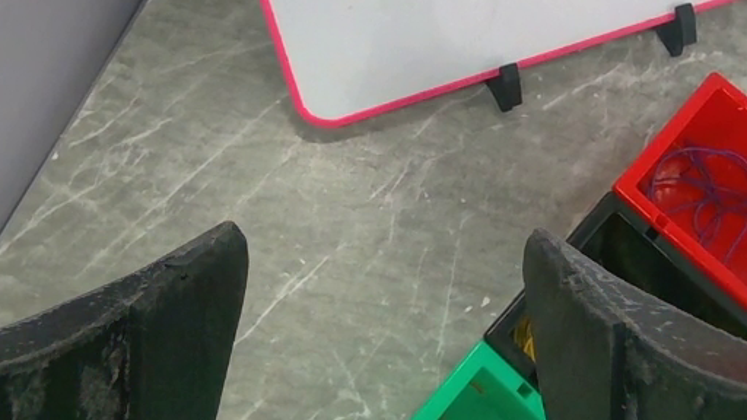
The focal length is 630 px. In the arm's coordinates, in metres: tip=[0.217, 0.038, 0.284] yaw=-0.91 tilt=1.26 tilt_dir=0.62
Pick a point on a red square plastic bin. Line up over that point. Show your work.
Red square plastic bin: pixel (722, 124)
Where the gripper would land: (345, 340)
Error right in the picture ≈ 0.251 m
Error up in the picture ≈ 0.143 m
Picture right, in the arm's axes = (cos(yaw), sin(yaw)) = (cos(-0.91), sin(-0.91)) = (0.614, -0.790)
Picture up, in the arm's axes = (-sin(yaw), cos(yaw)) = (0.790, 0.614)
Move = error right * picture right + error up * picture up = 0.251 * (0.614, -0.790) + 0.143 * (0.790, 0.614) = (0.267, -0.110) m
New position = tip + move = (0.217, 0.038) + (0.267, -0.110) = (0.484, -0.072) m
Length of the move = sqrt(0.267^2 + (-0.110)^2) = 0.289 m
Lined up already (within 0.02 m)? 0.289 >= 0.02, so no
